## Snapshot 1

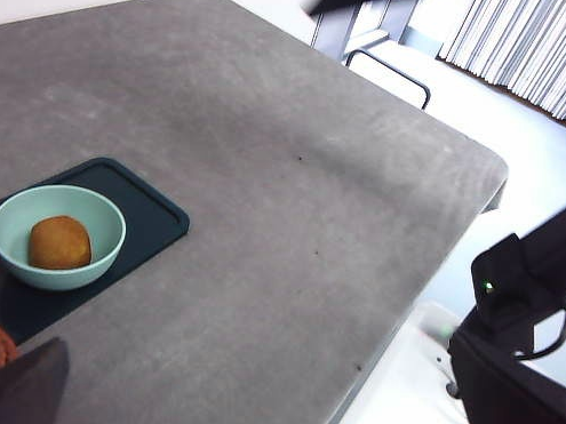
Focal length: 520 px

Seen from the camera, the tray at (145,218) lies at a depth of 0.609 m.
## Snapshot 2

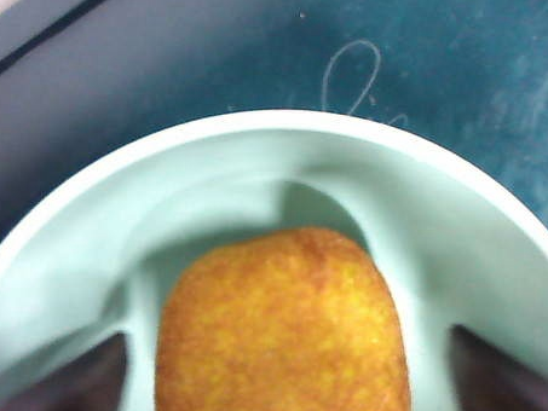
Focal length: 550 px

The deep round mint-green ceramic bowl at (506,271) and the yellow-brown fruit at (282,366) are 0.048 m apart.
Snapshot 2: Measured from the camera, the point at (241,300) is 0.110 m away.
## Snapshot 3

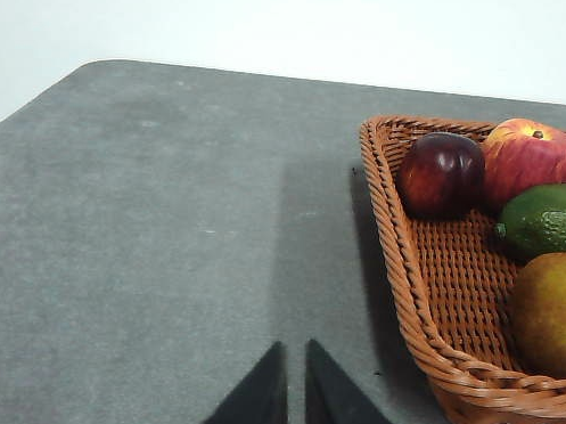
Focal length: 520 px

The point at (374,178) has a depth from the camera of 0.344 m.
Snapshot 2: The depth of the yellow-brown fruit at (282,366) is 0.105 m.
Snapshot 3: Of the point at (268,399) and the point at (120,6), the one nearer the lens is the point at (268,399).
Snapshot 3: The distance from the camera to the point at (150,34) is 0.691 m.
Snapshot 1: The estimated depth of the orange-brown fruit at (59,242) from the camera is 0.491 m.
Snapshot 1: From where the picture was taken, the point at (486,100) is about 3.013 m away.
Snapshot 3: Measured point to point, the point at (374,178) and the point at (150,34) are 0.467 m apart.
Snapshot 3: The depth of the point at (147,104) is 0.591 m.
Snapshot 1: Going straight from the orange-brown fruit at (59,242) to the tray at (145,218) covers 0.130 m.
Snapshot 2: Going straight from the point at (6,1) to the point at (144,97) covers 0.045 m.
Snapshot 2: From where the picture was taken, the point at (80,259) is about 0.118 m away.
